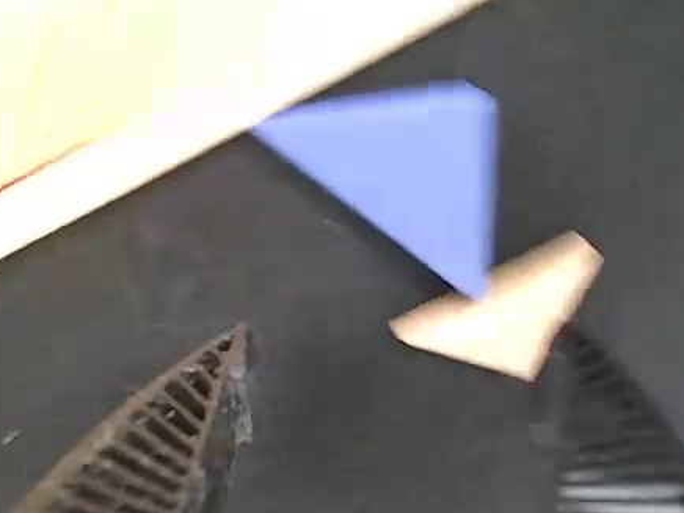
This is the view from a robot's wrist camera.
**Question:** distance from the surface at [267, 189] to the surface at [665, 389], in millimetres?
**Answer:** Around 136 mm.

**Question:** distance from the surface at [198, 309] to the surface at [377, 228], in millimetres?
**Answer:** Around 45 mm.

**Question:** distance from the surface at [382, 121] to the surface at [440, 110], in millimetres?
**Answer:** Around 13 mm.

**Question:** What is the depth value of the surface at [440, 110], in millimetres?
**Answer:** Around 154 mm.

**Question:** i need the depth for the surface at [182, 312]
Answer in millimetres.
**Answer:** Around 159 mm.

**Question:** how far past the surface at [198, 309] is the surface at [665, 389], depth-wise
Answer in millimetres.
**Answer:** Around 52 mm.

